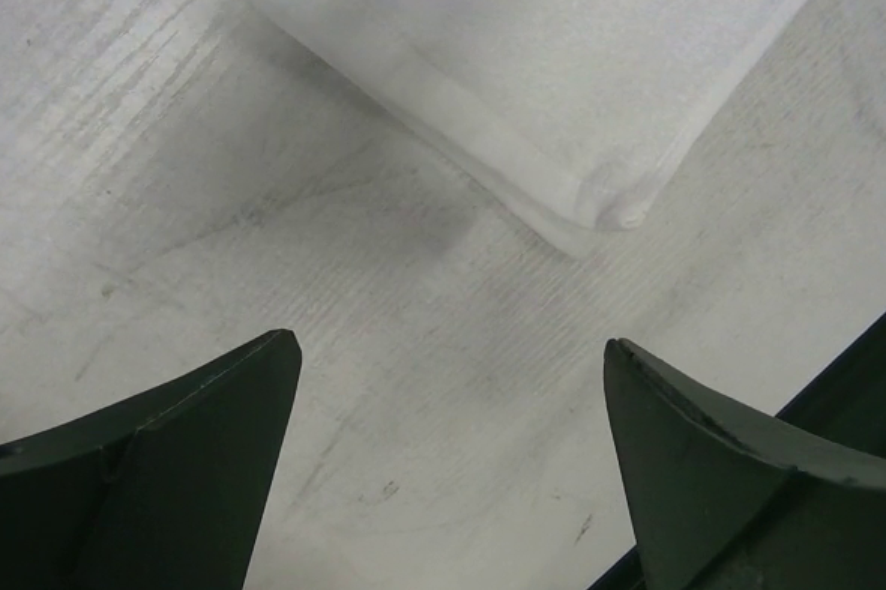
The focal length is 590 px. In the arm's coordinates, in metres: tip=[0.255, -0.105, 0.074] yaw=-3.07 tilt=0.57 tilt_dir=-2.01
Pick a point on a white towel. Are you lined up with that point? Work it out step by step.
White towel: pixel (563, 50)
Going straight down, the gripper lands at: (402, 264)
Offset right in the image ≈ 0.055 m
Offset up in the image ≈ 0.069 m
Image right, in the arm's axes = (cos(yaw), sin(yaw)) = (cos(-3.07), sin(-3.07)) = (-0.997, -0.072)
Image up, in the arm's axes = (-sin(yaw), cos(yaw)) = (0.072, -0.997)
Move = offset right × image right + offset up × image up = 0.055 × (-0.997, -0.072) + 0.069 × (0.072, -0.997) = (-0.050, -0.073) m
Goal = tip + move = (0.255, -0.105) + (-0.050, -0.073) = (0.205, -0.178) m
Length of the move = √((-0.050)² + (-0.073)²) = 0.088 m
Lined up (within 0.02 m)? 0.088 ≥ 0.02, so no
